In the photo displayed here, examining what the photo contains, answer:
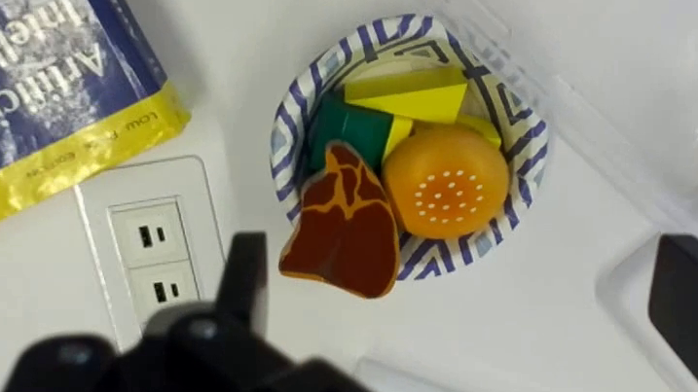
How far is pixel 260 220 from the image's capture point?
425 mm

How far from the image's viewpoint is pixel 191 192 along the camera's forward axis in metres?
0.411

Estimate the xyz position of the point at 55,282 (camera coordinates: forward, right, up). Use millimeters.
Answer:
(426, -177, -52)

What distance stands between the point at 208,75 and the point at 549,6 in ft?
0.631

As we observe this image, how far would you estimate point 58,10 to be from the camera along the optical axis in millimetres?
331

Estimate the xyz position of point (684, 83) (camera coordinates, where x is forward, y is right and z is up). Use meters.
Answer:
(0.421, 0.195, 0.066)

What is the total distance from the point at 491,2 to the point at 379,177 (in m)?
0.114

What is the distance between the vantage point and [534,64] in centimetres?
40.9

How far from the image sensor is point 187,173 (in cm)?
40.8

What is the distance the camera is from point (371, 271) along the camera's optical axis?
0.392 meters

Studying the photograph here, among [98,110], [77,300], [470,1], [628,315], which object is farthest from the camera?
[628,315]

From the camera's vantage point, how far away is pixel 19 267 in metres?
0.421

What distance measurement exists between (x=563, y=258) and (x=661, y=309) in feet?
1.000

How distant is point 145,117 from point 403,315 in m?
0.209

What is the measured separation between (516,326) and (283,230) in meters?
0.167

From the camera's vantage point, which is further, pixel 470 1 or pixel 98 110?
pixel 470 1

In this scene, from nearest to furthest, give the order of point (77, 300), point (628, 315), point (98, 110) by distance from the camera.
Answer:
point (98, 110) → point (77, 300) → point (628, 315)

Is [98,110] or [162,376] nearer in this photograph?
[162,376]

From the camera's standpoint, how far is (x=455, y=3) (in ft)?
1.284

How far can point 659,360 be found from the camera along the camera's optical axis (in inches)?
19.25

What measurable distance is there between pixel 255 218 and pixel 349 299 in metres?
0.081

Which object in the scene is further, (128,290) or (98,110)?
(128,290)

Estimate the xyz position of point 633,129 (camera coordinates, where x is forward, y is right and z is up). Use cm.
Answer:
(42.9, 16.8, 3.9)
